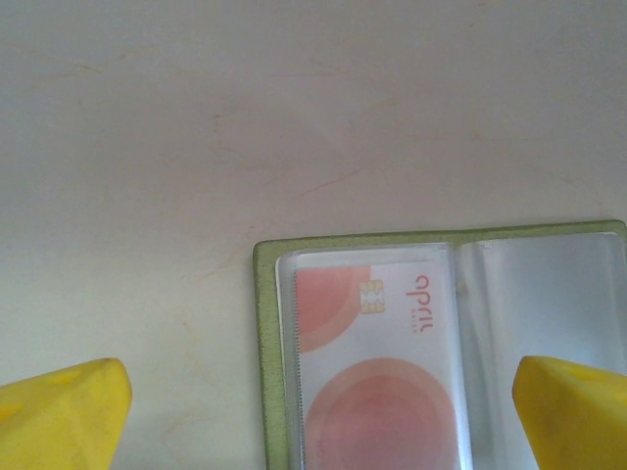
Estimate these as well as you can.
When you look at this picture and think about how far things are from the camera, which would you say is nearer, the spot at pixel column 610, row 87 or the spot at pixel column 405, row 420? spot at pixel column 405, row 420
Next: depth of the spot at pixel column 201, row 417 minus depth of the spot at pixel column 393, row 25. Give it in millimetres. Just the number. -26
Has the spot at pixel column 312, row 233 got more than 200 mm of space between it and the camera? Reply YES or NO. NO
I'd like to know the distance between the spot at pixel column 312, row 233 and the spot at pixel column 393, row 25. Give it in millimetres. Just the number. 96
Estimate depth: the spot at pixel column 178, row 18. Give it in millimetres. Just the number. 151
